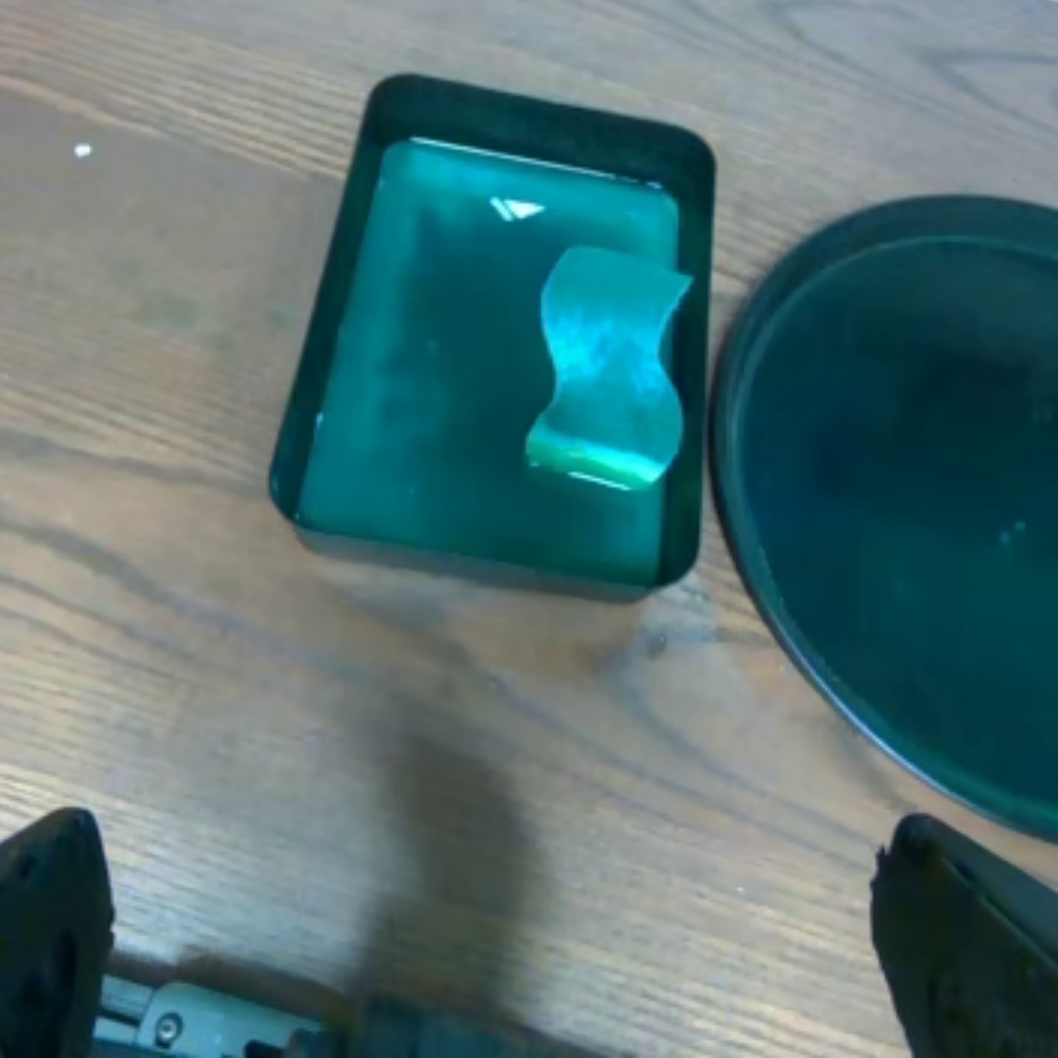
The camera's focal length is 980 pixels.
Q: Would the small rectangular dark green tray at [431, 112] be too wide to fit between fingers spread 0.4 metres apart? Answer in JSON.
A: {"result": false}
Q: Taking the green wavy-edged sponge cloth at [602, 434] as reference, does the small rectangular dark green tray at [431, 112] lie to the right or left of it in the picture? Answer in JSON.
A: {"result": "left"}
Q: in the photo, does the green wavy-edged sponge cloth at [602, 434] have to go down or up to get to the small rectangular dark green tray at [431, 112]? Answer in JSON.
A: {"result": "up"}
